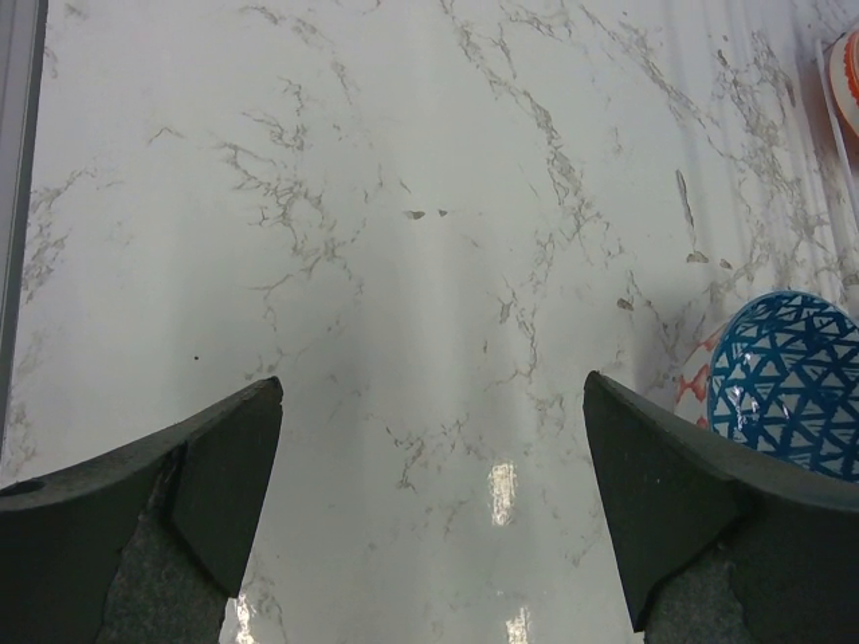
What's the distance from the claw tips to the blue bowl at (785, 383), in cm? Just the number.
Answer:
23.1
